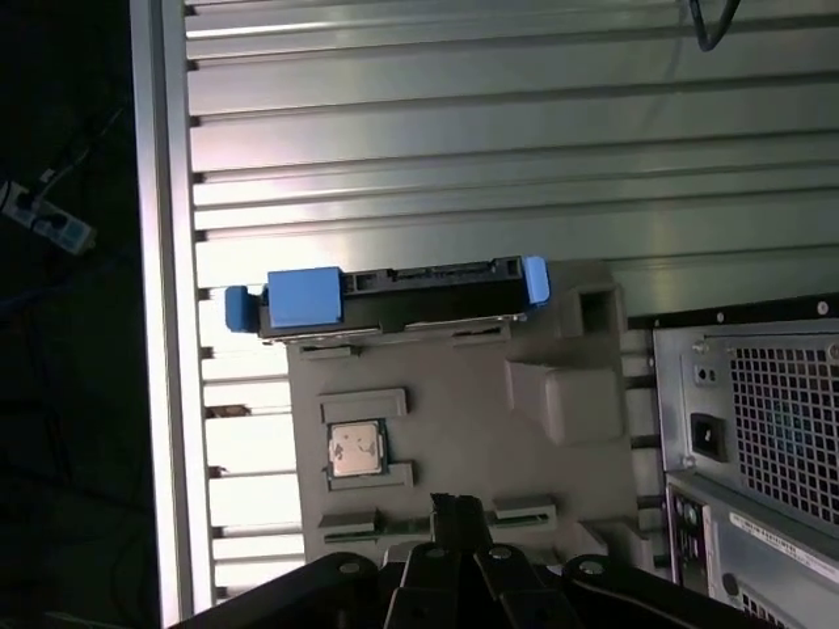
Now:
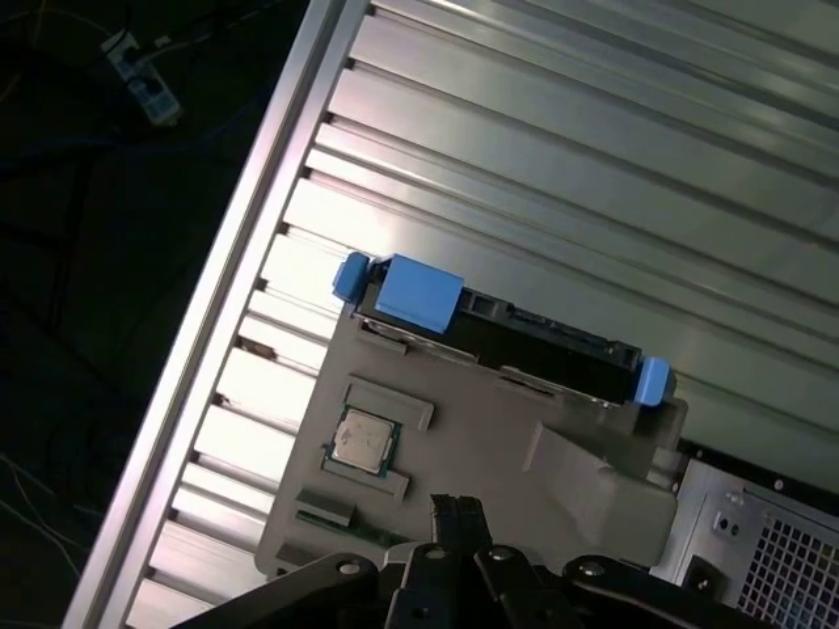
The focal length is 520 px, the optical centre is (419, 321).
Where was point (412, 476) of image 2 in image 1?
[413, 460]
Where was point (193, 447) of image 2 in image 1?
[211, 524]
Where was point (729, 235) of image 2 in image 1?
[598, 118]
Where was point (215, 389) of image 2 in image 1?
[208, 464]
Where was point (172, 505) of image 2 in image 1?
[216, 584]
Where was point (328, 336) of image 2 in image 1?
[284, 371]
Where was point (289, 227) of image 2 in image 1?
[208, 291]
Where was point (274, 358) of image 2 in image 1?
[248, 412]
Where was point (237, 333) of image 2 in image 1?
[204, 405]
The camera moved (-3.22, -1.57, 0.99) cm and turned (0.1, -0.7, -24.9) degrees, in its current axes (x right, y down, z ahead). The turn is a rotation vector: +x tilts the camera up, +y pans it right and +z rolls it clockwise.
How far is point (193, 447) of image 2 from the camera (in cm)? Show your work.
Same point in image 1: (211, 524)
Lens distortion: small
With the camera's turn undone = (211, 524) rotated by (-0.1, 0.7, 24.9) degrees = (152, 419)
Disparity in x = 152 - 193 = -41 px
Pixels from centre = 152 - 419 = -267 px
Depth = (focal length · move right - pixels from centre · move ahead) / disparity = (520 · (-3.22) - (-267) · 0.99) / (-41) = (-1674.4 - (-264.33)) / (-41) = -1410.07 / (-41) = 34.4 cm
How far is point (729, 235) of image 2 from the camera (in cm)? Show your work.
Same point in image 1: (598, 118)
Lens distortion: small
With the camera's turn undone = (598, 118) rotated by (-0.1, 0.7, 24.9) degrees = (674, 214)
Disparity in x = 674 - 729 = -55 px
Pixels from centre = 674 - 419 = 255 px
Depth = (focal length · move right - pixels from centre · move ahead) / disparity = (520 · (-3.22) - 255 · 0.99) / (-55) = (-1674.4 - 252.45) / (-55) = -1926.85 / (-55) = 35.0 cm
